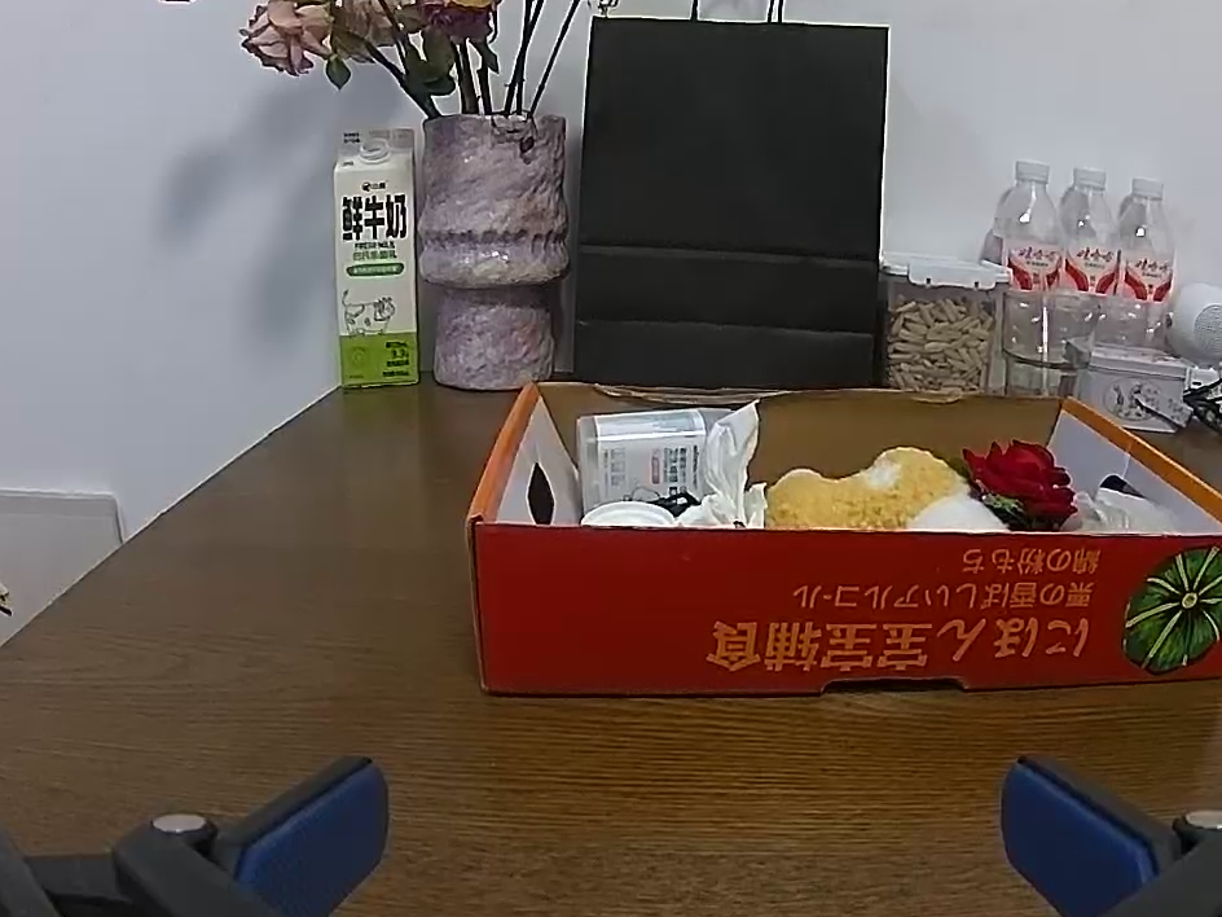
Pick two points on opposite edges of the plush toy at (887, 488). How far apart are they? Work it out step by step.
Real size ~ 9.4 cm
Opposite edges: (769, 487), (969, 490)
Size in pixels = sqrt((969 - 769)**2 + (490 - 487)**2) = 200 px
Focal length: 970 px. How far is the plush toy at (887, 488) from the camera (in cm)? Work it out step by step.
Depth = focal length * real size / size in pixels = 970 * 9.4 / 200 = 45.6 cm
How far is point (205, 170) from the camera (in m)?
0.874
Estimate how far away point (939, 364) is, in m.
0.824
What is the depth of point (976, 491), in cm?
44.6
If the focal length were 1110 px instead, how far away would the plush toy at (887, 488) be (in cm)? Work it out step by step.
Depth = focal length * real size / size in pixels = 1110 * 9.4 / 200 = 52.2 cm
